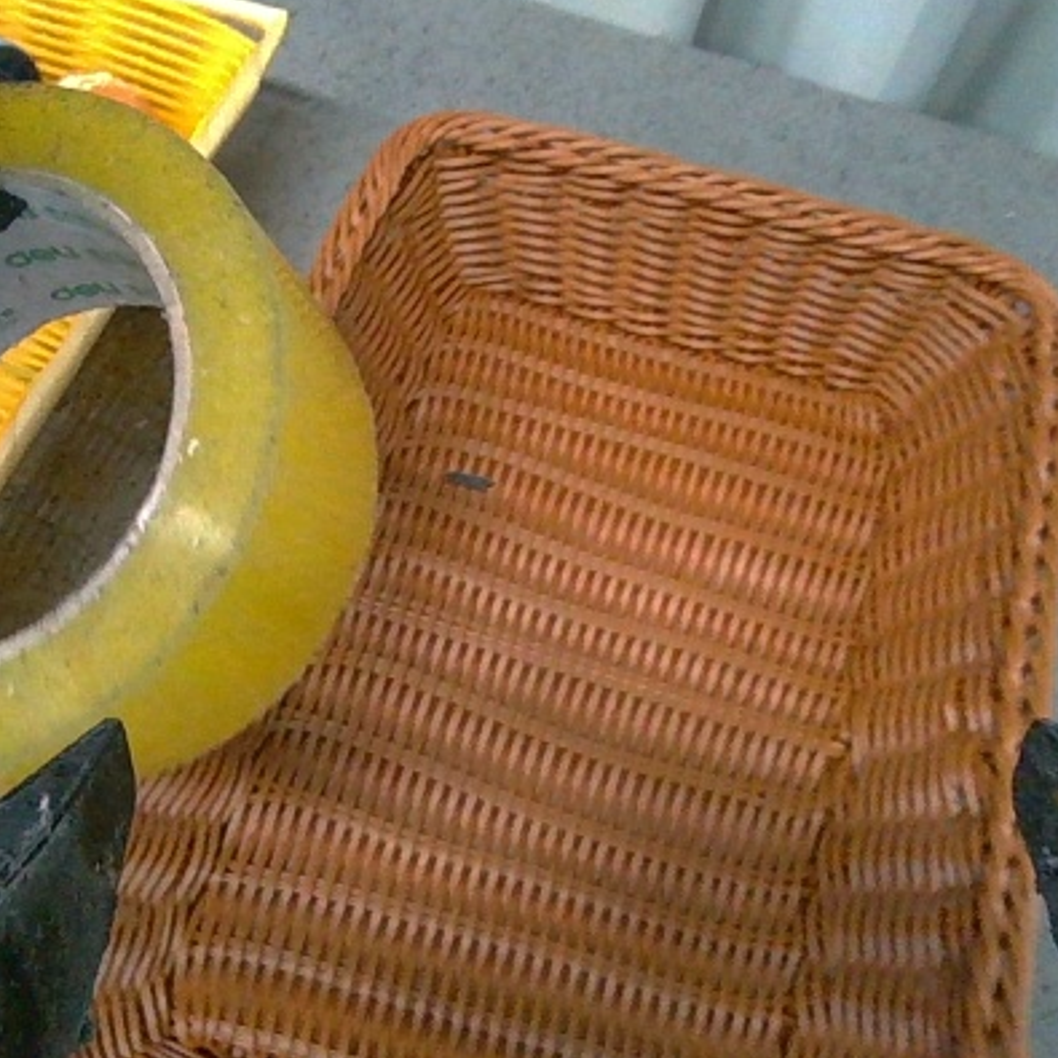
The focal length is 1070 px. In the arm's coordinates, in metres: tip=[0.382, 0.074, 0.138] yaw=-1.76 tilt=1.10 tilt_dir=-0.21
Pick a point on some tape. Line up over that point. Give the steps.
Tape: pixel (255, 520)
Going straight down, the gripper lands at: (456, 1036)
Error right in the picture ~ -0.037 m
Error up in the picture ~ 0.042 m
Picture right, in the arm's axes = (cos(yaw), sin(yaw)) = (cos(-1.76), sin(-1.76)) = (-0.188, -0.982)
Picture up, in the arm's axes = (-sin(yaw), cos(yaw)) = (0.982, -0.188)
Move = error right * picture right + error up * picture up = -0.037 * (-0.188, -0.982) + 0.042 * (0.982, -0.188) = (0.048, 0.028) m
New position = tip + move = (0.382, 0.074) + (0.048, 0.028) = (0.430, 0.102) m
Distance to move = sqrt(0.048**2 + 0.028**2) = 0.056 m
Already lined up (within 0.02 m)? 0.056 >= 0.02, so no
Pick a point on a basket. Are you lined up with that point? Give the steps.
Basket: pixel (684, 657)
Going straight down, the gripper lands at: (456, 1036)
Error right in the picture ~ 0.071 m
Error up in the picture ~ 0.111 m
Picture right, in the arm's axes = (cos(yaw), sin(yaw)) = (cos(-1.76), sin(-1.76)) = (-0.188, -0.982)
Picture up, in the arm's axes = (-sin(yaw), cos(yaw)) = (0.982, -0.188)
Move = error right * picture right + error up * picture up = 0.071 * (-0.188, -0.982) + 0.111 * (0.982, -0.188) = (0.096, -0.091) m
New position = tip + move = (0.382, 0.074) + (0.096, -0.091) = (0.478, -0.017) m
Distance to move = sqrt(0.096**2 + (-0.091)**2) = 0.132 m
Lined up (within 0.02 m)? 0.132 >= 0.02, so no
